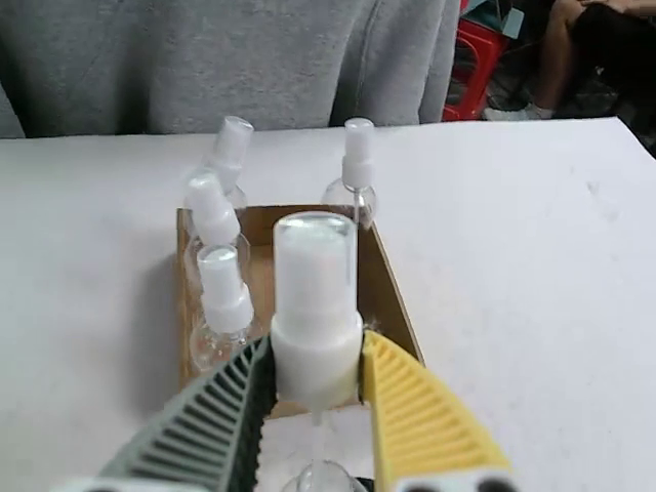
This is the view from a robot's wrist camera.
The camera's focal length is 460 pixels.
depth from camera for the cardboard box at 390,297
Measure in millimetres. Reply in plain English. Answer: The estimated depth of the cardboard box at 390,297 from the camera is 322 millimetres.
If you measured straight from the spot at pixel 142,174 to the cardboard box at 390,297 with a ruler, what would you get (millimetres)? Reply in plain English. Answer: distance from the spot at pixel 142,174 to the cardboard box at 390,297 is roughly 249 millimetres
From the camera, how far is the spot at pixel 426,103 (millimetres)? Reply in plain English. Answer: From the lens, the spot at pixel 426,103 is about 539 millimetres away.
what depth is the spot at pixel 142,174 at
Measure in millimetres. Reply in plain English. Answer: As far as I can tell, the spot at pixel 142,174 is 414 millimetres from the camera.
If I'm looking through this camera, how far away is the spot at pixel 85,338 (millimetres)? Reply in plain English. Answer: The picture puts the spot at pixel 85,338 at a depth of 317 millimetres.
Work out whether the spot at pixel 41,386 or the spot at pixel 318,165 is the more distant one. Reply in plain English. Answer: Between the spot at pixel 41,386 and the spot at pixel 318,165, the greater distance from the camera belongs to the spot at pixel 318,165.
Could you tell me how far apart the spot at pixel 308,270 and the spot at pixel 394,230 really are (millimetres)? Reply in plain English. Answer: The distance from the spot at pixel 308,270 to the spot at pixel 394,230 is 334 millimetres.
